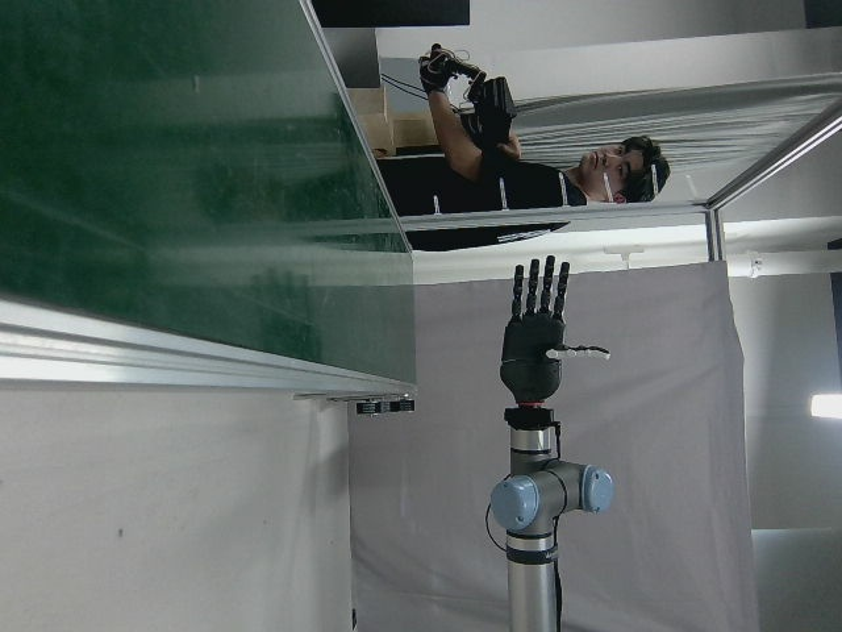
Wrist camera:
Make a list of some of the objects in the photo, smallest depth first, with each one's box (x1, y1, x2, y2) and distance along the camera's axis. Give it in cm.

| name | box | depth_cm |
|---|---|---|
| black plastic part | [504, 407, 555, 431] | 109.0 |
| black plastic part | [500, 358, 562, 403] | 111.0 |
| gray curtain | [350, 263, 758, 632] | 139.4 |

